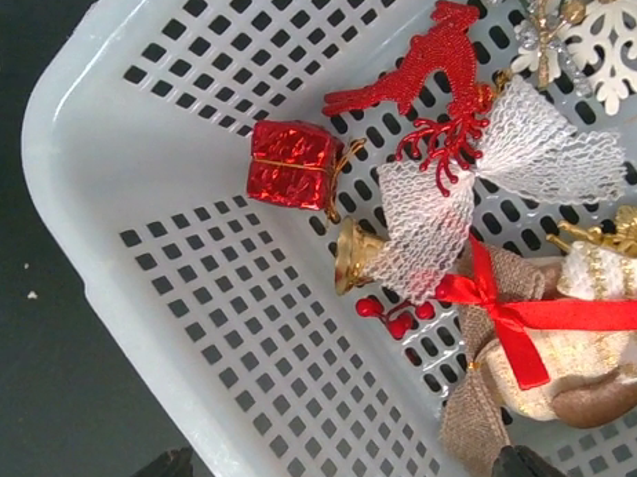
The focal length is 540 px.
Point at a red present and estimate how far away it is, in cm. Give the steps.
Position in the image: (298, 161)
Endpoints: (253, 152), (336, 176)
Apparent size = sqrt((336 - 253)^2 + (176 - 152)^2) = 86 px
Real size: about 3.7 cm
Distance from the camera = focal length * real size / apparent size = 540 * 3.7 / 86 = 23.2 cm
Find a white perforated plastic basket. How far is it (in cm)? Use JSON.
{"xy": [301, 403], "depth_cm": 21.4}
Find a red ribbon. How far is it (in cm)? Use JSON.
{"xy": [512, 319], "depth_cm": 21.8}
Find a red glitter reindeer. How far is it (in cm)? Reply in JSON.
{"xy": [444, 50], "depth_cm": 22.5}
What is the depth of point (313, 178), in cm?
22.5
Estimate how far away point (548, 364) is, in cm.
22.7
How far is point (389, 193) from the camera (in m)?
0.235
